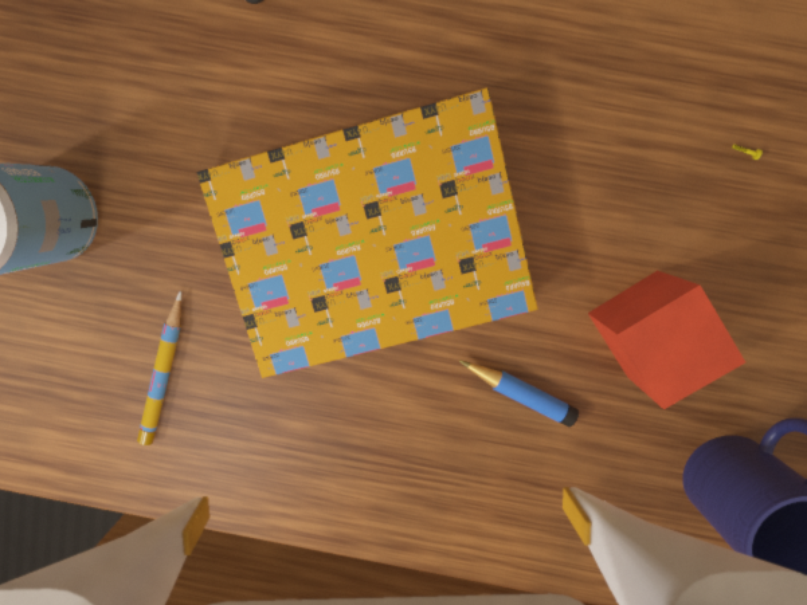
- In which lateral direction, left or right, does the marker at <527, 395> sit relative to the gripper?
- right
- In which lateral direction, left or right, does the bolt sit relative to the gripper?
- right
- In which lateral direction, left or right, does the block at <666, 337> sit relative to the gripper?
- right
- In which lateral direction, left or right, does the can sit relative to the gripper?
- left
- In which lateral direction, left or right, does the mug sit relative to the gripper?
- right
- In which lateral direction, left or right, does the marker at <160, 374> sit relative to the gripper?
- left
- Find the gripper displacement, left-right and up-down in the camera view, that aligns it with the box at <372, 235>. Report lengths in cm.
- 1 cm left, 6 cm up
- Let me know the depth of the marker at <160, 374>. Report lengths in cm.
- 50 cm
